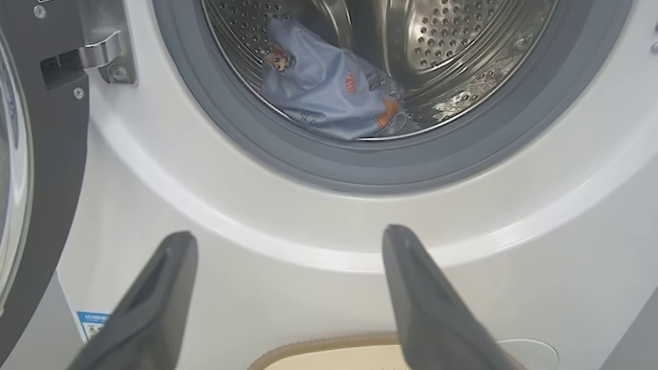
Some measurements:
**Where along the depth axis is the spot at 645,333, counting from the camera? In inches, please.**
25.7 in

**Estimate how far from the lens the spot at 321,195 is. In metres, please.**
0.400 m

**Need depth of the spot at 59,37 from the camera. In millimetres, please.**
256 mm

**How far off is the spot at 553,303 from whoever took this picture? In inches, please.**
17.9 in

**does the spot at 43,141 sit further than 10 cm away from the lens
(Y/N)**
Y

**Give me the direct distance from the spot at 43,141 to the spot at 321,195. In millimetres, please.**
214 mm

